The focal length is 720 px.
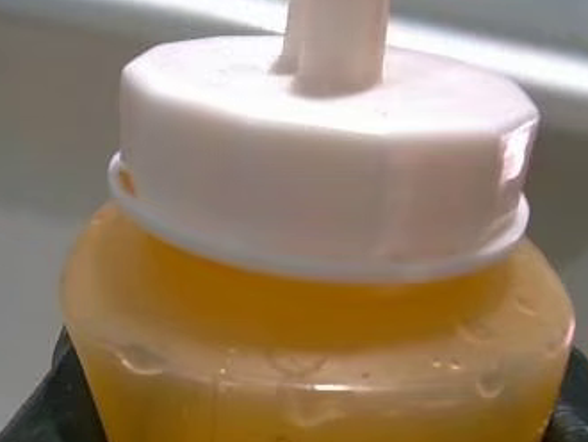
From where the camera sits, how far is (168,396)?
0.181ft

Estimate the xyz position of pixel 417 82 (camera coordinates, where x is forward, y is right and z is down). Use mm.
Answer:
(65, 11, -12)

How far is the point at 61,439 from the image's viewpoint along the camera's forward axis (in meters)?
0.06

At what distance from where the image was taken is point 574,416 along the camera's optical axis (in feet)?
0.21

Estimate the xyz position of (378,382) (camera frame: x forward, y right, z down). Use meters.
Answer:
(0.054, 0.006, 0.012)

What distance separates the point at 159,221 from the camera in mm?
60

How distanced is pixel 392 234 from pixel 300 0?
0.84 inches

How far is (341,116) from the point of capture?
5.6 centimetres

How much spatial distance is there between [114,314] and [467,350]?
2.9cm

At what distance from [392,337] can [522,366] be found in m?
0.01

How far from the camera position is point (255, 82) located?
0.202 ft

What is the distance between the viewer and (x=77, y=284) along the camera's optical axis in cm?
6.4

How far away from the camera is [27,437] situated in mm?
60

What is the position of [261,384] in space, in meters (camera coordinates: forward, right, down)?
(0.053, -0.003, 0.012)

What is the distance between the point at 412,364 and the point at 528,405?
0.01 metres

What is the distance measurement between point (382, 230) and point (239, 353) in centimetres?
1.4

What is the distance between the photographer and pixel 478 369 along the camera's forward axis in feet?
0.19

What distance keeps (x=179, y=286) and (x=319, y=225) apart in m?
0.01
